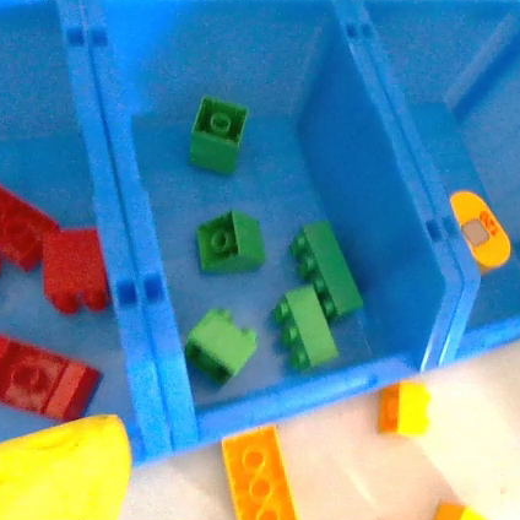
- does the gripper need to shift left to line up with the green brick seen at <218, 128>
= Yes.
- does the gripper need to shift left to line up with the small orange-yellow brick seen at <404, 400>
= No.
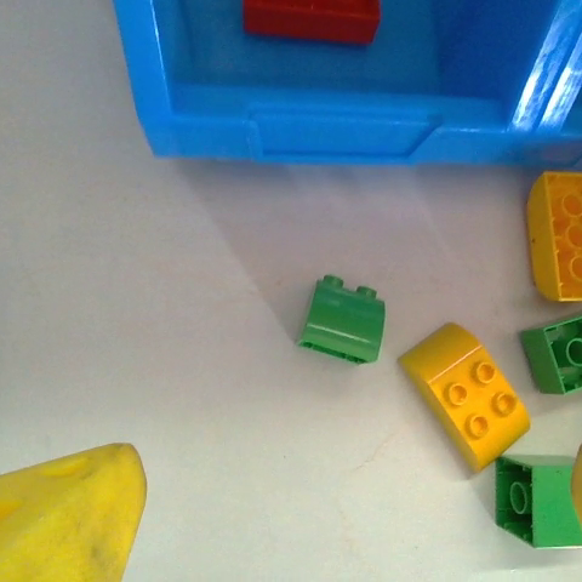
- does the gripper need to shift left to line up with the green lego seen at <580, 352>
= No.
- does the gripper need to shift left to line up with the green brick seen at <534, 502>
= No.
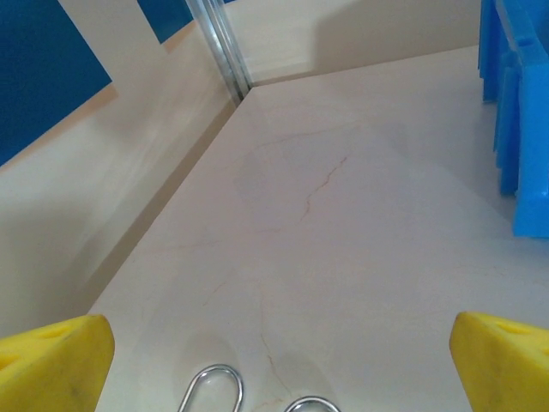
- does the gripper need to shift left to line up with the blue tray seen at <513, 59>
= No.
